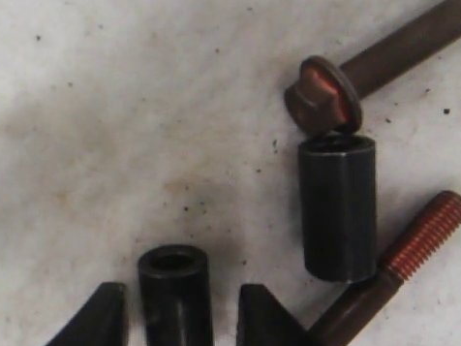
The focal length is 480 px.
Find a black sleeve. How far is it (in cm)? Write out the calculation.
Position in the image: (175, 341)
Edge pixels: (145, 323), (210, 318)
Size in the image = sqrt((210 - 145)^2 + (323 - 318)^2) = 65 px
Actual size ≈ 1.6 cm
Distance = focal length * actual size / size in the image = 480 * 1.6 / 65 = 11.8 cm
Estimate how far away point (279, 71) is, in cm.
11.6
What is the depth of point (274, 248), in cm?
12.9
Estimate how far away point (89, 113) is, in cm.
11.3
